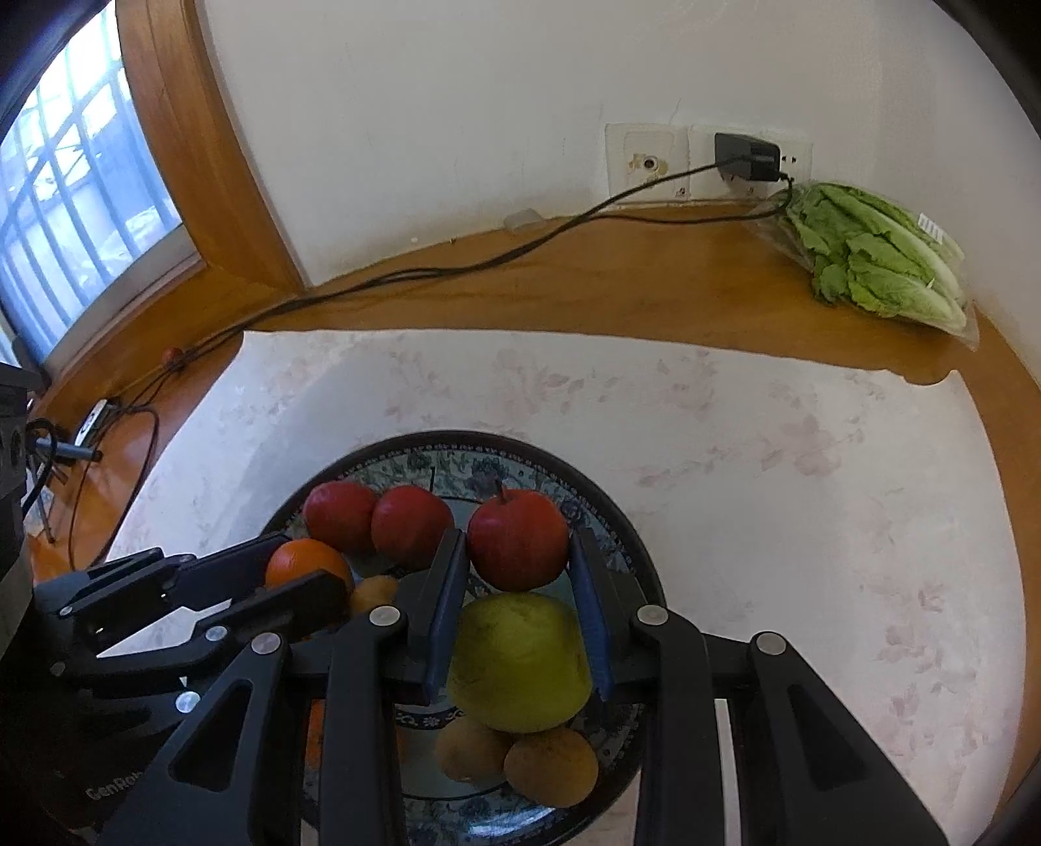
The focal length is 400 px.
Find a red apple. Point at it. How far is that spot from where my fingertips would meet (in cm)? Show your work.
Where the fingertips would meet: at (522, 548), depth ~ 12.9 cm
Red apple: at (518, 533), depth ~ 10.9 cm
Ahead = object depth - fingertip depth = 10.9 - 12.9 = -2.0 cm
Right of the fingertips ~ -0.1 cm
Down from the fingertips ~ -1.0 cm
Total distance = sqrt(ahead**2 + right**2 + down**2) = sqrt((-2.0)**2 + (-0.1)**2 + (-1.0)**2) = 2.2 cm
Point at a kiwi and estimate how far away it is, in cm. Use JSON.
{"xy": [551, 768], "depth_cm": 7.9}
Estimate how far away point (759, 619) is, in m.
0.118
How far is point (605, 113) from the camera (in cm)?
28.2
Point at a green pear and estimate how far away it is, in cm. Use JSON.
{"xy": [518, 673], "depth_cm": 8.7}
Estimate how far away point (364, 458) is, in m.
0.173
